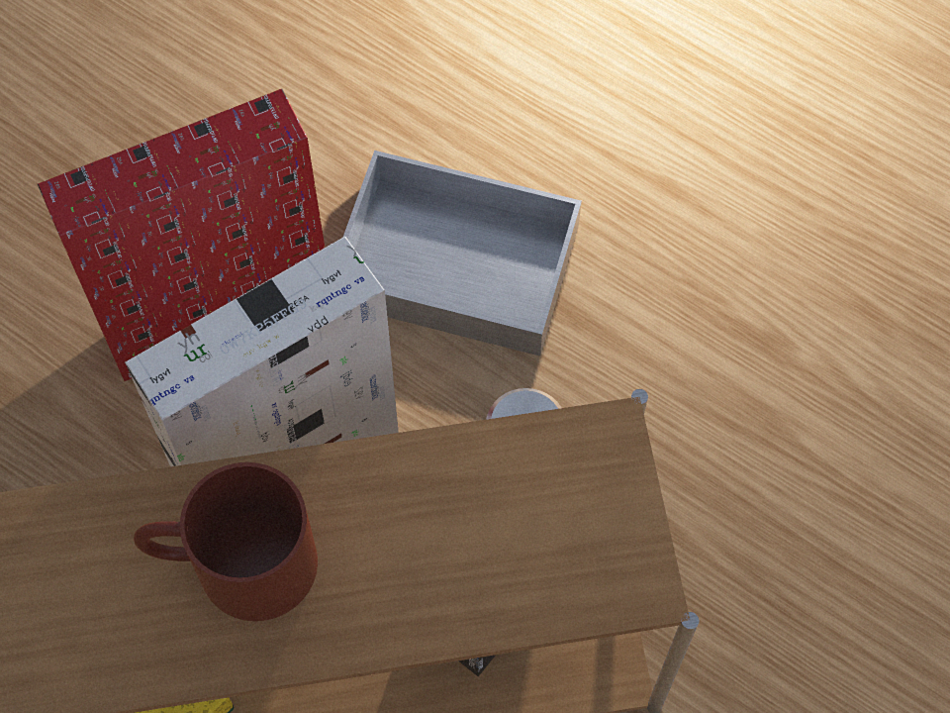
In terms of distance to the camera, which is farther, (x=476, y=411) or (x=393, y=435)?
(x=476, y=411)

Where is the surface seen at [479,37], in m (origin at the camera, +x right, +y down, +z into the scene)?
(0.004, -0.316, 1.670)

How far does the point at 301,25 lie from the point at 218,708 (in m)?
0.70

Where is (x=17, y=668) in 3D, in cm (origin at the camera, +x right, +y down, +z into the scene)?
(-31.1, 21.2, 114.5)

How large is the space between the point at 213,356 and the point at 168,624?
0.617ft

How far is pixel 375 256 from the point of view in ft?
5.12

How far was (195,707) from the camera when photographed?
1334 millimetres

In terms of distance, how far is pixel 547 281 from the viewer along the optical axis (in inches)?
61.03

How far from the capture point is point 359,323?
1232 mm

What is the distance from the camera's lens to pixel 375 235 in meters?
1.57

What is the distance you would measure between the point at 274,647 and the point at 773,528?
49.8 centimetres

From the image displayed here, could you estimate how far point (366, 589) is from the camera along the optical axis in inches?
46.04

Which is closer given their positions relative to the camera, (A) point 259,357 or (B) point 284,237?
(A) point 259,357

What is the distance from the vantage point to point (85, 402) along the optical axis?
59.06 inches

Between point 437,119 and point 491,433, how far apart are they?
0.50m

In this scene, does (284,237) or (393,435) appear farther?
(284,237)

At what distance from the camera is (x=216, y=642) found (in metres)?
1.15
